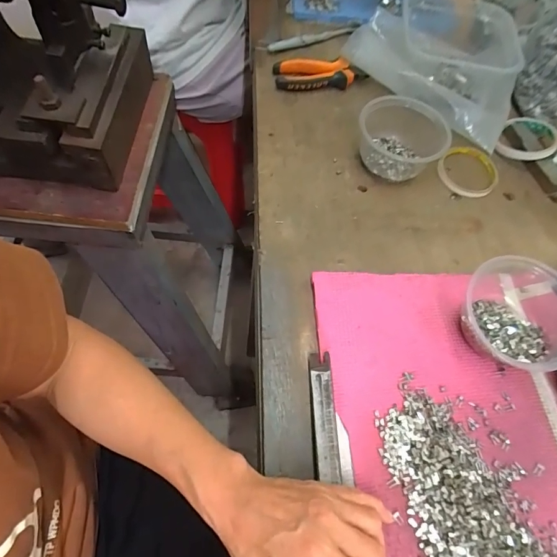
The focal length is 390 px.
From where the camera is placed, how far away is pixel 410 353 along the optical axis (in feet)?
1.312

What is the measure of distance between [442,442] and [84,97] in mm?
531

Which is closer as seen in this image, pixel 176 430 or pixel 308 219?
pixel 176 430

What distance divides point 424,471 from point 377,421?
0.056 metres

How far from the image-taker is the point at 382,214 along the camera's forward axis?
494 mm

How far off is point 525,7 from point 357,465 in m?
0.867

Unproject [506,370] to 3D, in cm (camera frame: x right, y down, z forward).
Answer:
(23.6, 9.5, 39.8)

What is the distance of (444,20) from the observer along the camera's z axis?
677mm

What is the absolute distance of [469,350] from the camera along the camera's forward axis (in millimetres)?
406

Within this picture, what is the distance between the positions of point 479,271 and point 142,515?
48.6 cm

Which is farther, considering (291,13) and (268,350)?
(291,13)

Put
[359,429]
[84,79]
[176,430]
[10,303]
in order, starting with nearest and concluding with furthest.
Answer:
1. [10,303]
2. [176,430]
3. [359,429]
4. [84,79]

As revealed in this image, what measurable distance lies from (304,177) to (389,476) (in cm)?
35.3

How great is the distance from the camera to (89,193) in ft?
1.678

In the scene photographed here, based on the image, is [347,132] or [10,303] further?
[347,132]

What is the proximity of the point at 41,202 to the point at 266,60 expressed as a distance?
15.55 inches

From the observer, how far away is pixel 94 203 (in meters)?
0.505

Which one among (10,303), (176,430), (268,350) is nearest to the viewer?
(10,303)

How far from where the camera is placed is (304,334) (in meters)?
0.410

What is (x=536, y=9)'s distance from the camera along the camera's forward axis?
716 mm

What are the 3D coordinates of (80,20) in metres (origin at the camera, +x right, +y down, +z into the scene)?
(-0.227, -0.295, 0.442)

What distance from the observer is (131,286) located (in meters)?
0.643

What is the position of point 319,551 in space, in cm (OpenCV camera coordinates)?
(2.7, 18.4, 26.0)
